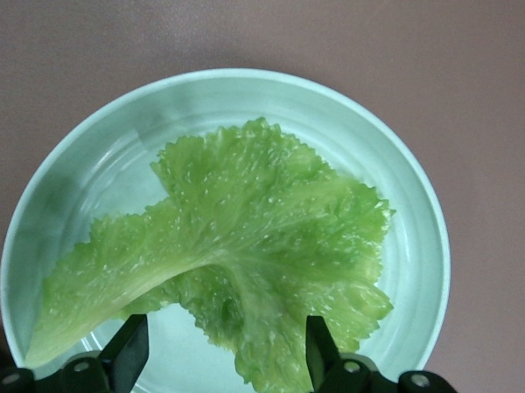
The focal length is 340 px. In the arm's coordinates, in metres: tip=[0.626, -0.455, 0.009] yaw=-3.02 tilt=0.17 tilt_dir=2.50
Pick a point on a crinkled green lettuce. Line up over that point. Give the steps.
Crinkled green lettuce: at (263, 239)
Spot straight below the gripper: (226, 340)
Error right in the image: about 0.018 m
Error up in the image: about 0.051 m
Image right, in the arm's axes = (cos(yaw), sin(yaw)) = (cos(-3.02), sin(-3.02)) = (-0.993, -0.121)
Image up, in the arm's axes = (-sin(yaw), cos(yaw)) = (0.121, -0.993)
Move = error right * image right + error up * image up = 0.018 * (-0.993, -0.121) + 0.051 * (0.121, -0.993) = (-0.012, -0.053) m
Goal = tip + move = (0.626, -0.455) + (-0.012, -0.053) = (0.614, -0.508) m
Distance to move = sqrt((-0.012)^2 + (-0.053)^2) = 0.054 m
Lined up to begin with (within 0.02 m)? 0.054 >= 0.02, so no
